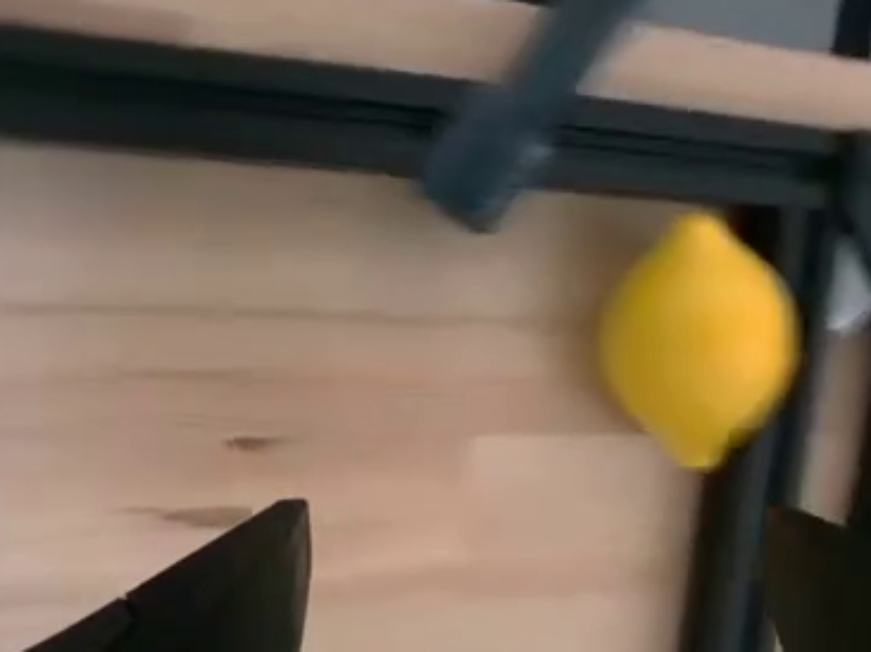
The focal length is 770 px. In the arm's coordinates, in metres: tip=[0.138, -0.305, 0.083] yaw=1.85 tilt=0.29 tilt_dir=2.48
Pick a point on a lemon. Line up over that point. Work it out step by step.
Lemon: pixel (700, 339)
Spot straight below the gripper: (414, 411)
Error right in the picture ≈ 0.066 m
Error up in the picture ≈ 0.020 m
Picture right, in the arm's axes = (cos(yaw), sin(yaw)) = (cos(1.85), sin(1.85)) = (-0.276, 0.961)
Picture up, in the arm's axes = (-sin(yaw), cos(yaw)) = (-0.961, -0.276)
Move = error right × picture right + error up × picture up = 0.066 × (-0.276, 0.961) + 0.020 × (-0.961, -0.276) = (-0.037, 0.058) m
Target = tip + move = (0.138, -0.305) + (-0.037, 0.058) = (0.101, -0.247) m
Distance to move = √((-0.037)² + 0.058²) = 0.069 m
Already lined up (within 0.02 m)? 0.069 ≥ 0.02, so no
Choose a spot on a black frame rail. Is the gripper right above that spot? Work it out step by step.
Black frame rail: pixel (179, 101)
Spot straight below the gripper: (414, 411)
Error right in the picture ≈ -0.051 m
Error up in the picture ≈ 0.069 m
Picture right, in the arm's axes = (cos(yaw), sin(yaw)) = (cos(1.85), sin(1.85)) = (-0.276, 0.961)
Picture up, in the arm's axes = (-sin(yaw), cos(yaw)) = (-0.961, -0.276)
Move = error right × picture right + error up × picture up = -0.051 × (-0.276, 0.961) + 0.069 × (-0.961, -0.276) = (-0.052, -0.068) m
Target = tip + move = (0.138, -0.305) + (-0.052, -0.068) = (0.086, -0.373) m
Distance to move = √((-0.052)² + (-0.068)²) = 0.086 m
Lined up (within 0.02 m)? 0.086 ≥ 0.02, so no
